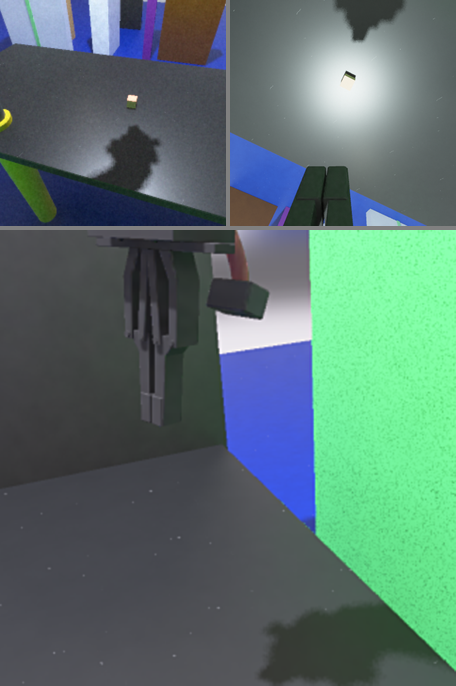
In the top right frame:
Which of the surface at column 352, row 39 and the surface at column 370, row 218 is the camera farther from? Answer in a sentence. -> Of the pair the surface at column 352, row 39 and the surface at column 370, row 218, the one farther out is the surface at column 370, row 218.
What's the distance from my viewpoint to the cube at column 347, row 82? Answer in a sentence. -> Measured from the camera, the cube at column 347, row 82 is 35.3 cm away.
Give me the range from the camera to the surface at column 431, row 100. Answer in a sentence. -> Along the camera's viewing axis, the surface at column 431, row 100 is 38.1 cm out.
does the surface at column 231, row 16 sit further than 50 cm away from the lens
(Y/N) -> N
Tell me the distance from the camera to the surface at column 454, row 65. Answer in a sentence. -> From the lens, the surface at column 454, row 65 is about 34.4 cm away.
Measure how far the surface at column 231, row 16 and the cube at column 347, row 82 are from each other. Answer in a sentence. -> The vector from the surface at column 231, row 16 to the cube at column 347, row 82 has a length of 29.9 cm.
Is the surface at column 342, row 90 less than 90 cm away from where the picture was taken? (Y/N) -> Y
